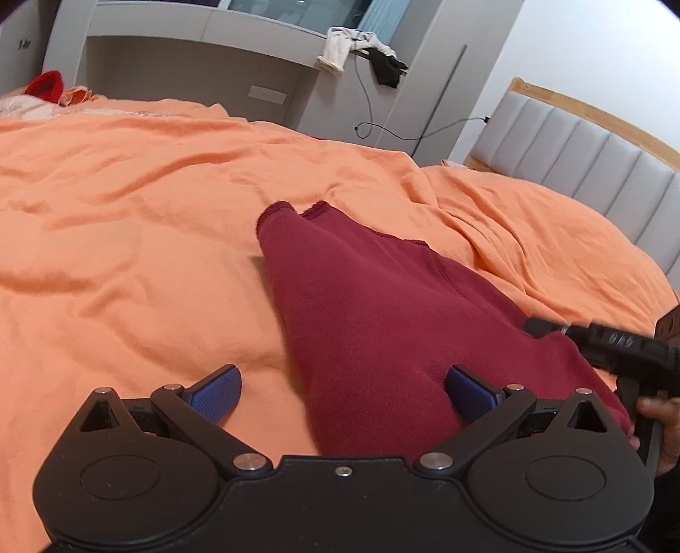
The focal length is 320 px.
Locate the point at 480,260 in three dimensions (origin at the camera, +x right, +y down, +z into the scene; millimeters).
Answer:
(188, -45, 417)

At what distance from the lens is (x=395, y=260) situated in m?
0.251

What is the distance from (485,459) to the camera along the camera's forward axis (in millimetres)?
58

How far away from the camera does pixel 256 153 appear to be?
1.326 ft

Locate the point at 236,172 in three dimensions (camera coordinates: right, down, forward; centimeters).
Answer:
(-12.7, -14.0, 33.3)

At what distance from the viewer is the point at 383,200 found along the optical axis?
1.442 feet

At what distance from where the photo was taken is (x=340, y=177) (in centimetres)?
48.3

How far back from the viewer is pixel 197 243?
0.218 metres

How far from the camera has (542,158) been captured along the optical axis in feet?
3.565

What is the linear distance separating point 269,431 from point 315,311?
0.065 meters

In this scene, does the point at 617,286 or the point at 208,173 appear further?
the point at 617,286

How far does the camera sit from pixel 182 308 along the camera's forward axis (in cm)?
16.1

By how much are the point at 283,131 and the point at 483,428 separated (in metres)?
0.612

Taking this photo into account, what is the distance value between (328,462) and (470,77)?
89.05 inches

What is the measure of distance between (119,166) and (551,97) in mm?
1685

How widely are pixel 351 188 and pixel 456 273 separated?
22.9 centimetres

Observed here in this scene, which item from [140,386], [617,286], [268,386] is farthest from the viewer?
[617,286]

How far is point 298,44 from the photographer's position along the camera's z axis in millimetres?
1264

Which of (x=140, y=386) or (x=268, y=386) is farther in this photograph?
(x=268, y=386)

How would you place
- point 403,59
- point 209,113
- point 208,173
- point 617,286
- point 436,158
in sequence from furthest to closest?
point 436,158 > point 403,59 > point 209,113 > point 617,286 > point 208,173

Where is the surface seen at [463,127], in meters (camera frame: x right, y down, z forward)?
(0.790, -1.121, 1.834)

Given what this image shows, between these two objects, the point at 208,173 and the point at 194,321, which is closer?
the point at 194,321

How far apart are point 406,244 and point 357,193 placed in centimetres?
17.8
